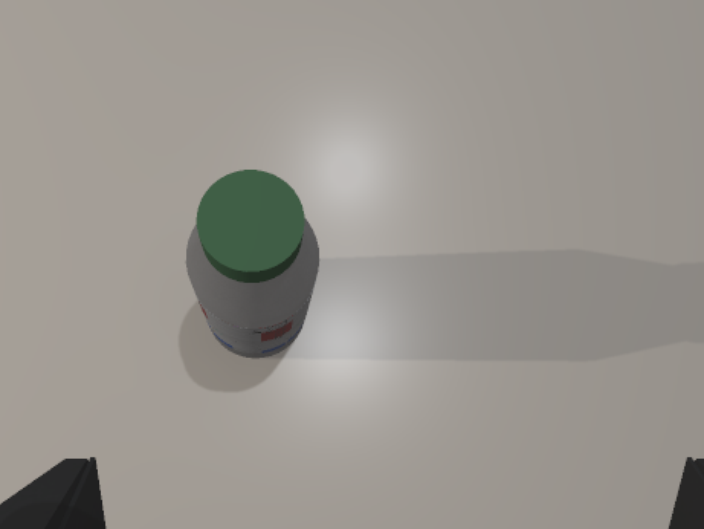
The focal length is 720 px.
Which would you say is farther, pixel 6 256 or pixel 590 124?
pixel 590 124

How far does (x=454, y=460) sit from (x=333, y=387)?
2.37 inches

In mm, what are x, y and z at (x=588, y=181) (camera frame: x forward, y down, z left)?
(353, -40, -114)

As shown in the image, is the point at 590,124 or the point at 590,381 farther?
the point at 590,124

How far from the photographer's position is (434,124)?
0.35 metres

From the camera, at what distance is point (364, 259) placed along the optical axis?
1.080ft

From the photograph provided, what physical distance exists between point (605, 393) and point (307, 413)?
0.13 metres

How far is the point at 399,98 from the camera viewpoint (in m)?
0.35

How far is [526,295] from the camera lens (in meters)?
0.33

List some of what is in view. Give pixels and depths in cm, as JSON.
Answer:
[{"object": "bottle", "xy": [252, 262], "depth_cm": 19.8}]

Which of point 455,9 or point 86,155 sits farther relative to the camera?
point 455,9

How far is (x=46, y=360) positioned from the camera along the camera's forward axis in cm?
30.2

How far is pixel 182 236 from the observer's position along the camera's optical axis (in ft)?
1.06

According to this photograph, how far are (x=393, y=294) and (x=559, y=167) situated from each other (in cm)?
10.5

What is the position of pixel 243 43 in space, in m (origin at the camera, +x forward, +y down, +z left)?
(0.351, -0.107, 0.053)

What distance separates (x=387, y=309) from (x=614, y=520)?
0.13 m

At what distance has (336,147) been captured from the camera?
34.2 cm

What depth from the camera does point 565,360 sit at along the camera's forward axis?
328 millimetres
